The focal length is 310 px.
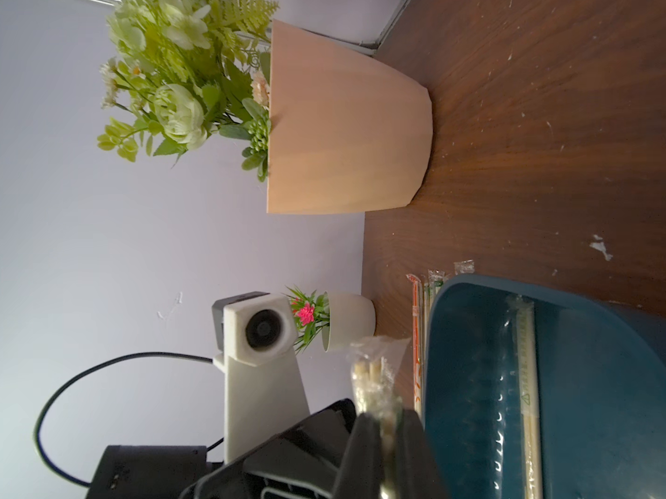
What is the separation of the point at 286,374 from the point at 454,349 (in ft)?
0.391

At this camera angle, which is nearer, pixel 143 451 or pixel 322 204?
pixel 143 451

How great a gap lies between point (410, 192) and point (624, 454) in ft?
0.975

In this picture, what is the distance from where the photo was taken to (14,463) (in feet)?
2.007

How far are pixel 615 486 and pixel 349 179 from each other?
299 millimetres

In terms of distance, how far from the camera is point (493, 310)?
215 millimetres

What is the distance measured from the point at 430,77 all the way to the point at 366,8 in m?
0.221

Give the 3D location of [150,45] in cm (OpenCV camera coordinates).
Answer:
(-17.0, -18.0, 32.5)

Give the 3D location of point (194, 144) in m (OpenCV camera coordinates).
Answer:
(-0.134, -0.096, 0.332)

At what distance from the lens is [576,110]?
0.621ft

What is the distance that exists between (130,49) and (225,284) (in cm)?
39.7

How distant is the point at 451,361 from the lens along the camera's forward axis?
21.7 cm

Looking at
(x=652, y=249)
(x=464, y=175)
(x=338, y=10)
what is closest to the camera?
(x=652, y=249)

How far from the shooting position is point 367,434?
0.251 ft

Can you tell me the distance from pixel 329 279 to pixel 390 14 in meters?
0.472

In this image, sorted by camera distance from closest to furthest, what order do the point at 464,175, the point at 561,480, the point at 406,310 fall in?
the point at 561,480 → the point at 464,175 → the point at 406,310

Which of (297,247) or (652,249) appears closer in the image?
(652,249)

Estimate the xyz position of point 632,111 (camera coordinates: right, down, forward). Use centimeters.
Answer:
(16.6, -7.2, 15.6)

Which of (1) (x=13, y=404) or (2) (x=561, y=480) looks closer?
(2) (x=561, y=480)

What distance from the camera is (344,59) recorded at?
0.310 meters

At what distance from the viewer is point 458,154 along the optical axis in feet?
1.070

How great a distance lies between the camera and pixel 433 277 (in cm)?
36.7

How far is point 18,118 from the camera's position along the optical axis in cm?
57.7
